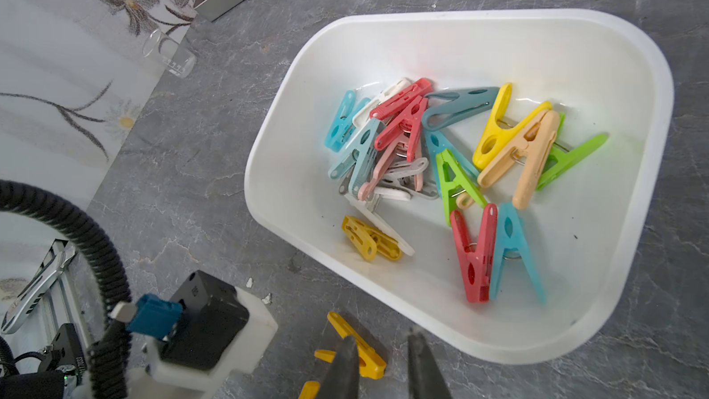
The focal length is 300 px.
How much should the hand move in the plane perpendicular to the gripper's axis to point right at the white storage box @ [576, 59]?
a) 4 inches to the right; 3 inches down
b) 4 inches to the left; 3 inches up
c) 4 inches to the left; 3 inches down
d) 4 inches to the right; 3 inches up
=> d) 4 inches to the right; 3 inches up
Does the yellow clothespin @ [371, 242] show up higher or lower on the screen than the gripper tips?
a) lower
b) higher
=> b) higher
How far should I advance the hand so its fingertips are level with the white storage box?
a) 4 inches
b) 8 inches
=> a) 4 inches
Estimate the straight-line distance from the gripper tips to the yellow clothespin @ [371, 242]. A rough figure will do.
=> 5 inches.
